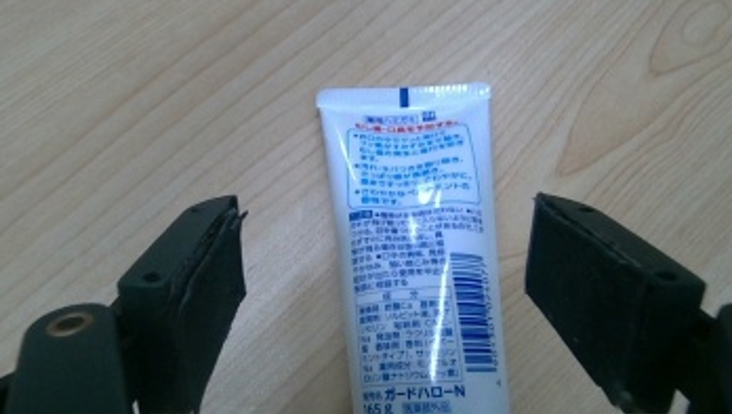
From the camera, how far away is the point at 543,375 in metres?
0.147

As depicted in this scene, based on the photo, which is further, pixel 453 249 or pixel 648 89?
pixel 648 89

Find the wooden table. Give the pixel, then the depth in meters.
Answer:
(106,74), 0.172 meters

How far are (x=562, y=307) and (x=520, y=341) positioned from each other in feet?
0.207

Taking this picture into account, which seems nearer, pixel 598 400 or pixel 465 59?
pixel 598 400

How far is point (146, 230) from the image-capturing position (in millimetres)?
157

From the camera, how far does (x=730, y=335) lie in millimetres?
64

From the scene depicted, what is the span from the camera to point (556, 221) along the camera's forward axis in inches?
3.62

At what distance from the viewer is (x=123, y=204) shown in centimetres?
15.9

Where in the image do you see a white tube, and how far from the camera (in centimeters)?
(423, 272), 14.6 centimeters

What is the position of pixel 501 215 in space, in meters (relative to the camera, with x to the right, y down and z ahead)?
(0.046, 0.003, 0.161)

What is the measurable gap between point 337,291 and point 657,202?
11.5 centimetres

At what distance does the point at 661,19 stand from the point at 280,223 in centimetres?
16.7

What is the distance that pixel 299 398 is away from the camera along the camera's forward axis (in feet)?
0.472

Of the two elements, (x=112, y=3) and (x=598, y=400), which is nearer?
(x=598, y=400)

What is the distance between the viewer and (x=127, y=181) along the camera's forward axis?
0.161 m

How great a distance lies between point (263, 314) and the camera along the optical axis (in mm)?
150

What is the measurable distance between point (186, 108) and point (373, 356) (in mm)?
113

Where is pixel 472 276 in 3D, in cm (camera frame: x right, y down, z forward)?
(3.3, 2.2, 14.7)
